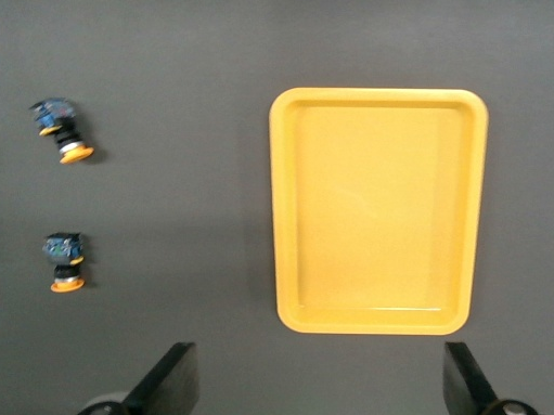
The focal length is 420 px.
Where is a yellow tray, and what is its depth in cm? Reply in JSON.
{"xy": [378, 95], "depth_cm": 50.5}
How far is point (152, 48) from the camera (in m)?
0.53
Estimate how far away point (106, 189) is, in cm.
57.7
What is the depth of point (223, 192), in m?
0.57
